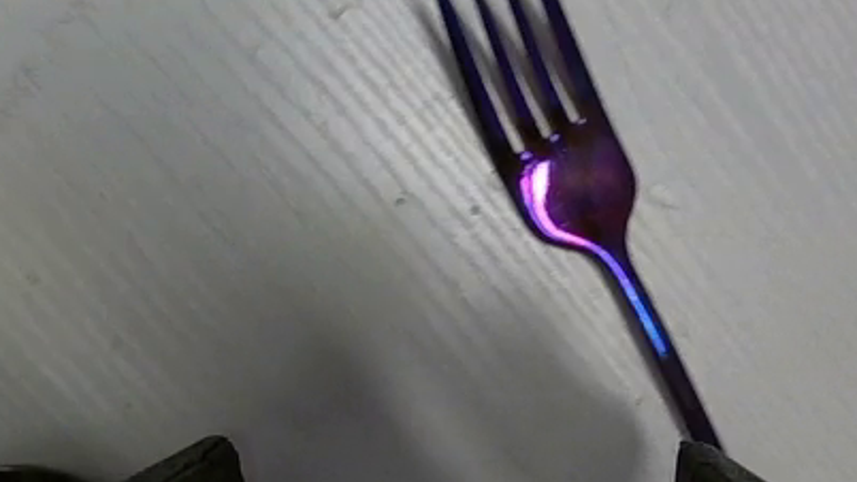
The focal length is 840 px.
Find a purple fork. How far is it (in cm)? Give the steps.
Pixel: (572, 180)
Edge pixels: (524, 215), (632, 168)
Apparent size = √((632 - 524)² + (215 - 168)²) = 118 px
Physical size ≈ 2.2 cm
Depth = focal length × physical size / apparent size = 840 × 2.2 / 118 = 15.7 cm
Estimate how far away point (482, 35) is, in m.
0.15
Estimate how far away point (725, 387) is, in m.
0.17
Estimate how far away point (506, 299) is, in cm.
16.1
